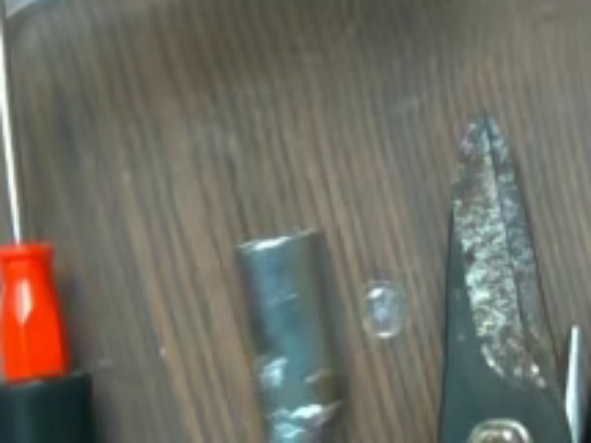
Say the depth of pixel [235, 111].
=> Its depth is about 17.1 centimetres.
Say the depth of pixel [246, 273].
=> Its depth is about 16.9 centimetres.
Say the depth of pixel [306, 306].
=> Its depth is about 16.8 centimetres.
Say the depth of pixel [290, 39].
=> Its depth is about 17.1 centimetres.
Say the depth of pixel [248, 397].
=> Its depth is about 16.8 centimetres.
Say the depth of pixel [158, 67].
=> Its depth is about 17.2 centimetres.
